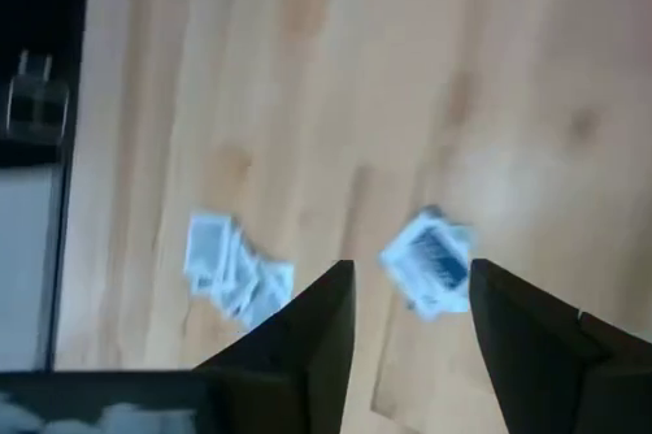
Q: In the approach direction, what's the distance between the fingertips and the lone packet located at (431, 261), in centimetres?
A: 12.8
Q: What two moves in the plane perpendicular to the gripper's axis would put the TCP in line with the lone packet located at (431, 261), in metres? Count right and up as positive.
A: 0.019, -0.059
